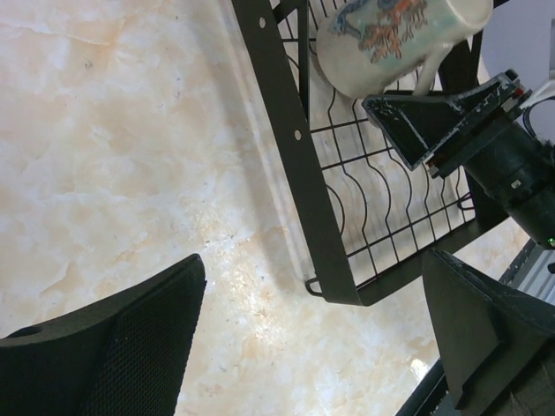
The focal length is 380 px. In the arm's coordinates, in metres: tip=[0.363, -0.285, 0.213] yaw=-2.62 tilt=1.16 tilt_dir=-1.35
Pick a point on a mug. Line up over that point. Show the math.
Mug: pixel (381, 35)
Going straight down, the gripper lands at: (181, 274)
Gap right in the image: about 0.118 m
Gap up in the image: about 0.197 m
Image right, in the arm's axes = (cos(yaw), sin(yaw)) = (cos(-2.62), sin(-2.62)) = (-0.867, -0.498)
Image up, in the arm's axes = (-sin(yaw), cos(yaw)) = (0.498, -0.867)
Move = gap right * image right + gap up * image up = 0.118 * (-0.867, -0.498) + 0.197 * (0.498, -0.867) = (-0.004, -0.230) m
New position = tip + move = (0.363, -0.285) + (-0.004, -0.230) = (0.359, -0.515) m
Length of the move = sqrt((-0.004)^2 + (-0.230)^2) = 0.230 m
Lined up already (within 0.02 m)? 0.230 >= 0.02, so no
